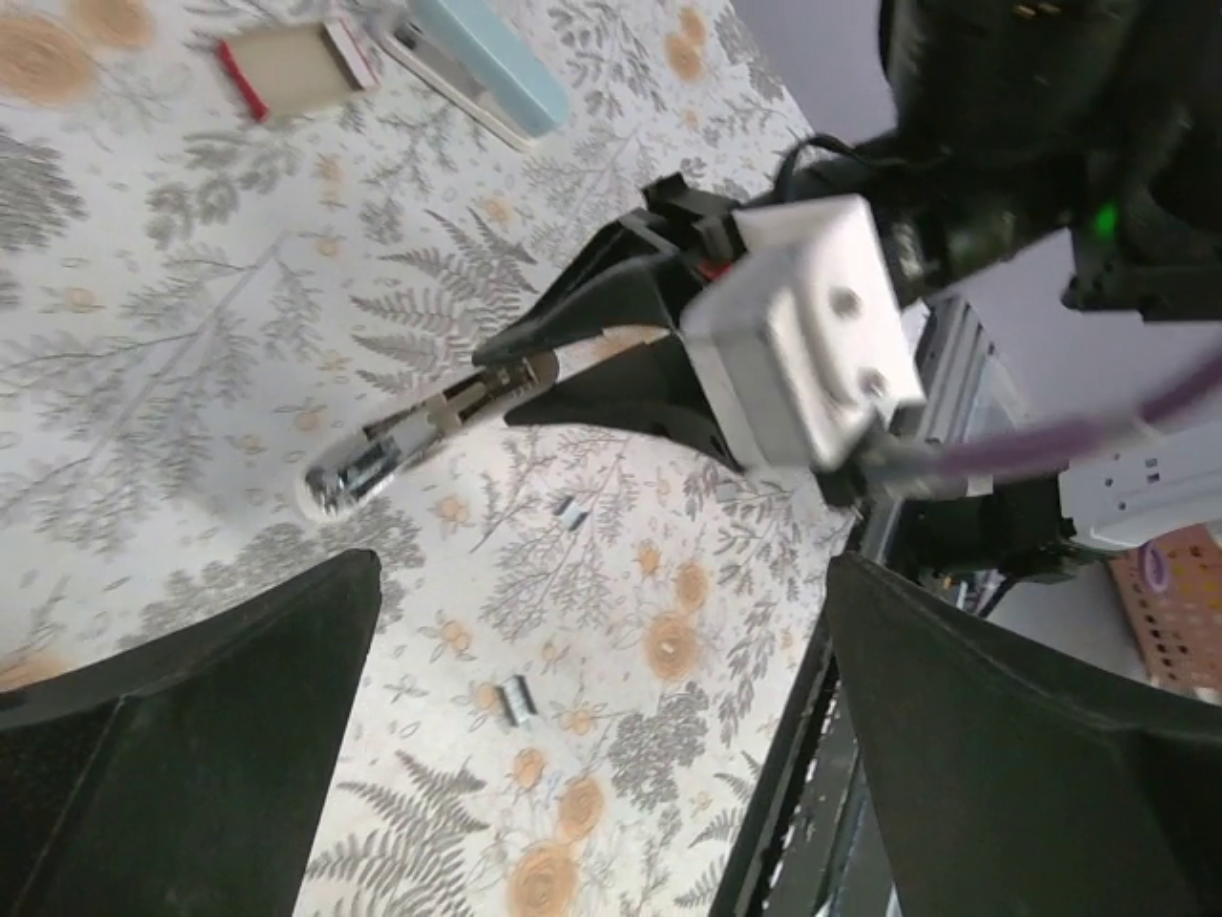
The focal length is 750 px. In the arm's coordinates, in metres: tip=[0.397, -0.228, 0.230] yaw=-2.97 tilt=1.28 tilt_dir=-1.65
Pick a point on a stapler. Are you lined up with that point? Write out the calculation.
Stapler: pixel (461, 71)
Where the gripper would land if lowered straight down: (272, 636)
Error right in the picture ≈ 0.056 m
Error up in the picture ≈ 0.323 m
Picture right, in the arm's axes = (cos(yaw), sin(yaw)) = (cos(-2.97), sin(-2.97)) = (-0.985, -0.171)
Picture up, in the arm's axes = (-sin(yaw), cos(yaw)) = (0.171, -0.985)
Move = error right × picture right + error up × picture up = 0.056 × (-0.985, -0.171) + 0.323 × (0.171, -0.985) = (0.000, -0.328) m
Target = tip + move = (0.397, -0.228) + (0.000, -0.328) = (0.397, -0.556) m
Length of the move = √(0.000² + (-0.328)²) = 0.328 m
Lined up (within 0.02 m)? 0.328 ≥ 0.02, so no
